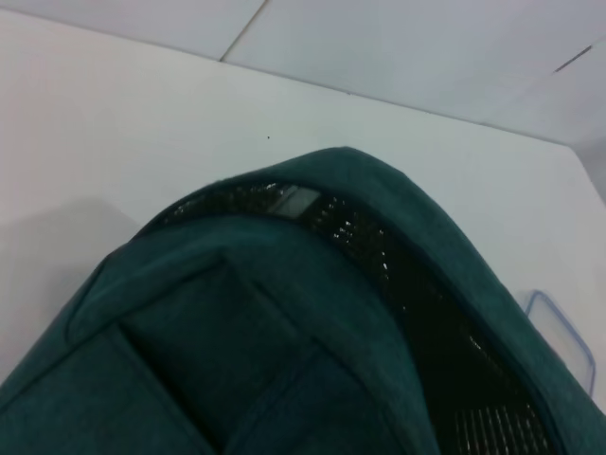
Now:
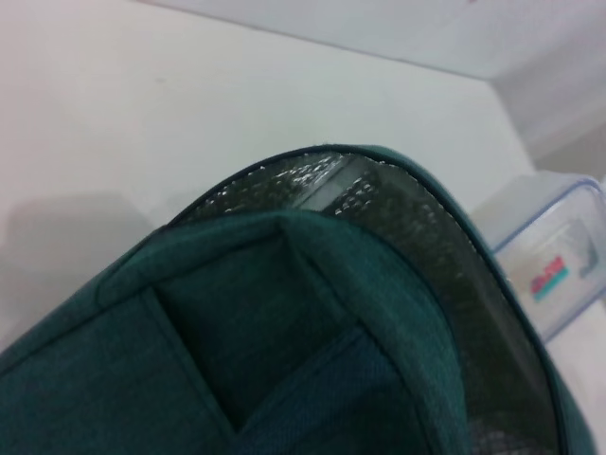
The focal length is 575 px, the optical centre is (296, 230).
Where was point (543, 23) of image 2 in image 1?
out of view
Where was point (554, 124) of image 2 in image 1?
out of view
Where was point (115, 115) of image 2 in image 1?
[235, 166]
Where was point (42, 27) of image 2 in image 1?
[179, 89]
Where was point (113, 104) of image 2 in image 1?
[233, 157]
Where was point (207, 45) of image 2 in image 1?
[313, 106]
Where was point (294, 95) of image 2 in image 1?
[389, 153]
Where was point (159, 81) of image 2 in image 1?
[272, 138]
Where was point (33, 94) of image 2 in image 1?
[171, 145]
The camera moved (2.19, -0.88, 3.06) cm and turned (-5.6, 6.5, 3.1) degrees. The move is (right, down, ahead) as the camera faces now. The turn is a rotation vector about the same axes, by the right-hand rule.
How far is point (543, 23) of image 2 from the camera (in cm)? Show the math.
Same point in image 1: out of view, so can't triangulate
Depth by eye ≈ 73.7 cm
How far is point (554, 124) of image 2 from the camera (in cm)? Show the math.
Same point in image 1: out of view, so can't triangulate
Depth by eye ≈ 128.6 cm
